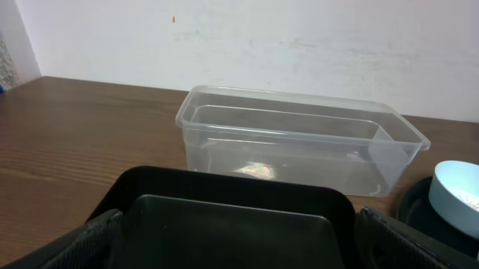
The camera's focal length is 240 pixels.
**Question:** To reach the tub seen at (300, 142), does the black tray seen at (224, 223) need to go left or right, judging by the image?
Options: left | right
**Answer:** right

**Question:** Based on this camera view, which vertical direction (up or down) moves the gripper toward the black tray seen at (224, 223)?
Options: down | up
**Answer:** down

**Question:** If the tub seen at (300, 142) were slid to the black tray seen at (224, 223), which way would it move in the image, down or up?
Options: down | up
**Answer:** down

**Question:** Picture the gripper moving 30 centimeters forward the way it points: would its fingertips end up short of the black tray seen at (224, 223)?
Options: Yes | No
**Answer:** No

